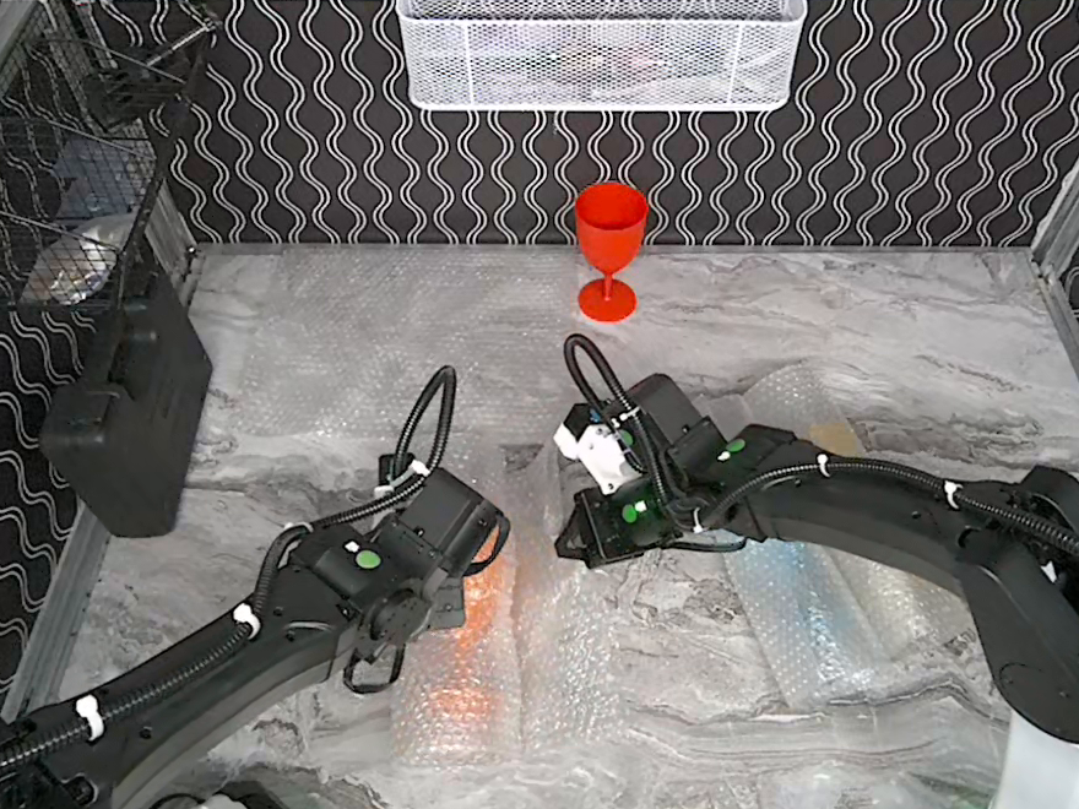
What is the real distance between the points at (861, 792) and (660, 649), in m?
0.21
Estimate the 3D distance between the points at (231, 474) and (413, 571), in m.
0.46
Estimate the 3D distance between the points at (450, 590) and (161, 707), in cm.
31.8
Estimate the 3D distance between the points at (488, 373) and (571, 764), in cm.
45.4
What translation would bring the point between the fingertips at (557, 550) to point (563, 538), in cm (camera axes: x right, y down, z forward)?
0.6, -1.6, -1.7
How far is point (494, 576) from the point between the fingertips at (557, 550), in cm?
6.6
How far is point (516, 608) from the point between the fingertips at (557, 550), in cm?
6.7
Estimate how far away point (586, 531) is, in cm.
78.6
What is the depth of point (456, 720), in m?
0.78
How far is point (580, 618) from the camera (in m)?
0.84
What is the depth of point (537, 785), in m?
0.82
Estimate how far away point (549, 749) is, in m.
0.81
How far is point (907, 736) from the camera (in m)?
0.84
